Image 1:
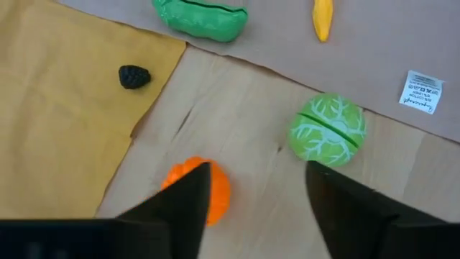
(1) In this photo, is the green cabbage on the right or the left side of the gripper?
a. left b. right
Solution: b.
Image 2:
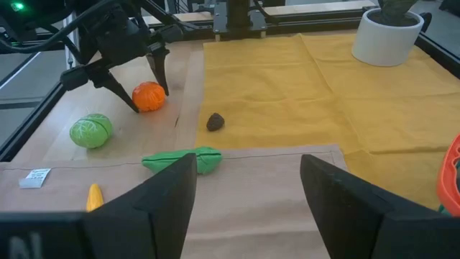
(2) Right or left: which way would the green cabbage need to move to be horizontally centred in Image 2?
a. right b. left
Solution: a.
